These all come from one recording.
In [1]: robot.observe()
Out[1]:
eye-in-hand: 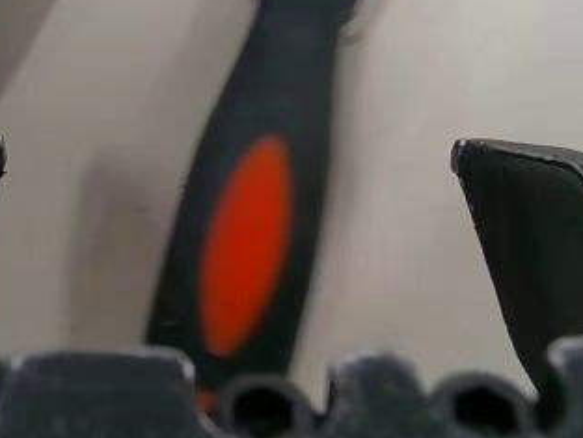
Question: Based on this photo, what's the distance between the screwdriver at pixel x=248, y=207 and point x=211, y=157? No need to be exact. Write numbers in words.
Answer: One centimetre.

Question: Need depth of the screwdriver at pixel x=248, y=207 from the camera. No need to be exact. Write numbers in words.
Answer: Twelve centimetres.

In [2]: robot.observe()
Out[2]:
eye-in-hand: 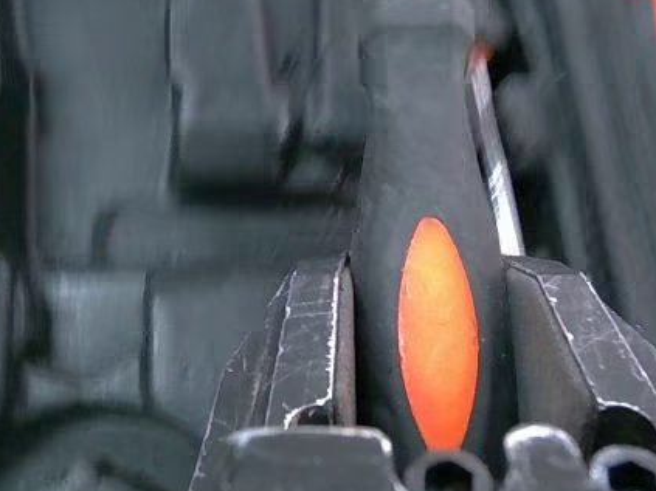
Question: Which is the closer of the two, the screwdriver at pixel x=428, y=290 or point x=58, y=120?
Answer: The screwdriver at pixel x=428, y=290.

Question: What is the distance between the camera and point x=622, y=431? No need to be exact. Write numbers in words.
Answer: Six centimetres.

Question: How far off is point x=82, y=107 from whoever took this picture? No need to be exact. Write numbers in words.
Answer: Fourteen centimetres.

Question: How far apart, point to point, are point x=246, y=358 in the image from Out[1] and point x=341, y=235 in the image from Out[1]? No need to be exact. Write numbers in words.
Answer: Three centimetres.

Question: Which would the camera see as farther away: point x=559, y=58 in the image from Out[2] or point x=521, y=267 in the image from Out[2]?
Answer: Point x=559, y=58 in the image from Out[2].

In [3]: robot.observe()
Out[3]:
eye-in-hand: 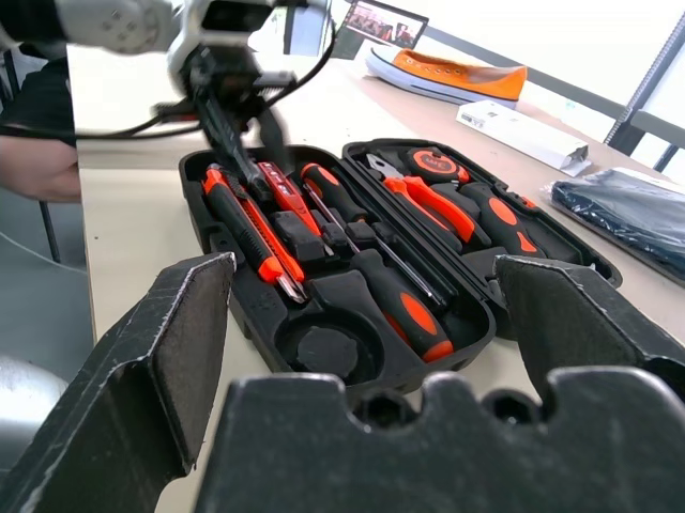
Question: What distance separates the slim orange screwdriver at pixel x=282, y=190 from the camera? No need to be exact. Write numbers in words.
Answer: Thirty-three centimetres.

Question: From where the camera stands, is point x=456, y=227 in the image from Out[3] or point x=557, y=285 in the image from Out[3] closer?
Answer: Point x=557, y=285 in the image from Out[3].

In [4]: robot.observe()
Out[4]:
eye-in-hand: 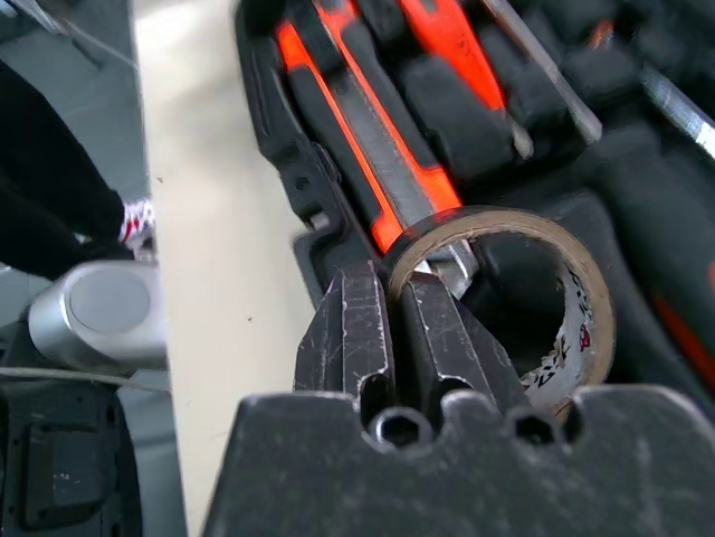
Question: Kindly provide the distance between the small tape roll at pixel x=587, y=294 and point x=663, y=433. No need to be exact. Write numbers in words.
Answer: Five centimetres.

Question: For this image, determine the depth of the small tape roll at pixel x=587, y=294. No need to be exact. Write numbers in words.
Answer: Nine centimetres.

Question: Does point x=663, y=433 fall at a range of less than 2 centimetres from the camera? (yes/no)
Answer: No.

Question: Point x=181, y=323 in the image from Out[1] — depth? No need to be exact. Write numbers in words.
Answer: Twelve centimetres.

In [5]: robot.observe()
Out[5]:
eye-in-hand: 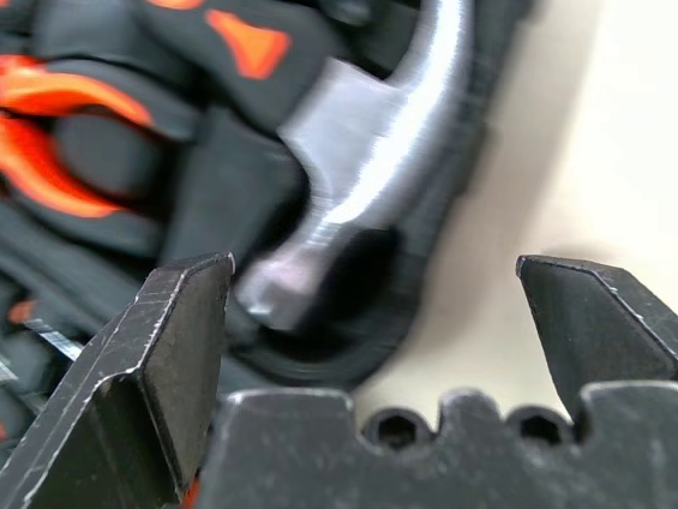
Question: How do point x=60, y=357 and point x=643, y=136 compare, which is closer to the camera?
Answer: Point x=643, y=136.

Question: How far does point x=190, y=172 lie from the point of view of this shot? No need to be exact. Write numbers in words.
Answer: Thirteen centimetres.

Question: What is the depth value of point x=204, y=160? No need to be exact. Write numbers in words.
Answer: Twelve centimetres.

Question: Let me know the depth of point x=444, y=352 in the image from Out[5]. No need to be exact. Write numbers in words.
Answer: Eleven centimetres.

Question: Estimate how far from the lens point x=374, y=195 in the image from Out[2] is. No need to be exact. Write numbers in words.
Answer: Nine centimetres.

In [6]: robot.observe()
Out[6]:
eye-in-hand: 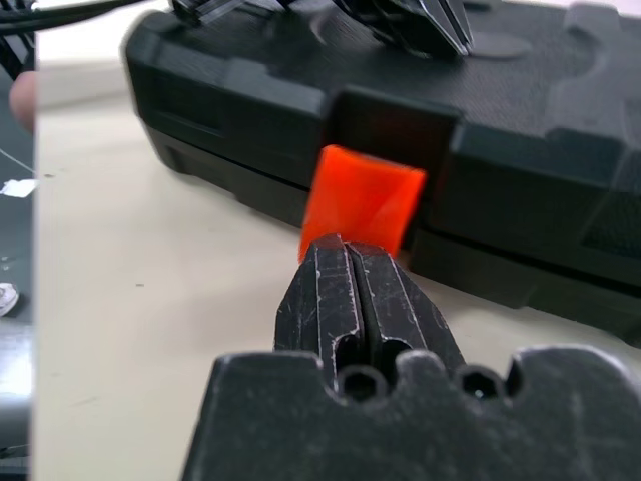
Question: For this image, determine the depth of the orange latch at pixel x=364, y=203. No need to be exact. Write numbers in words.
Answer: Eleven centimetres.

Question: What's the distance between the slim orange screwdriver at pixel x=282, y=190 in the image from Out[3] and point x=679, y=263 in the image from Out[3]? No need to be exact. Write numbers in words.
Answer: Thirty-eight centimetres.

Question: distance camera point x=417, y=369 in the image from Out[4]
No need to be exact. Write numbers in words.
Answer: Seven centimetres.

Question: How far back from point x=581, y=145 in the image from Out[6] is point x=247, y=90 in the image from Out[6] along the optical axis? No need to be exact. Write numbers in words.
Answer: Three centimetres.

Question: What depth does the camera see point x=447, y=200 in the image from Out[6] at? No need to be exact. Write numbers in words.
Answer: Eleven centimetres.

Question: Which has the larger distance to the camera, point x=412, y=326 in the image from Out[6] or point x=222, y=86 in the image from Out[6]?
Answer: Point x=222, y=86 in the image from Out[6].

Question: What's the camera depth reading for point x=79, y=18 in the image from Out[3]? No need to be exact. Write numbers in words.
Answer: Twenty-nine centimetres.

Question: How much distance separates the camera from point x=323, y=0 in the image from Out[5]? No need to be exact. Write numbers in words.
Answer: Eleven centimetres.

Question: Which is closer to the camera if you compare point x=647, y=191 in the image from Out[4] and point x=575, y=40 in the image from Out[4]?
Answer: Point x=647, y=191 in the image from Out[4].

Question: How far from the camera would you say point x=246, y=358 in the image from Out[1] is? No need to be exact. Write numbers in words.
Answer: Twelve centimetres.

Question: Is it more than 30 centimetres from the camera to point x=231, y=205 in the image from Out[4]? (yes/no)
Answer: No.

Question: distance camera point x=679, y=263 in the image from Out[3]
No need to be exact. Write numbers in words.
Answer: Thirty-nine centimetres.

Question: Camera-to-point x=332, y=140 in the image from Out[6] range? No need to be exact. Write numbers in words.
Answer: Thirteen centimetres.

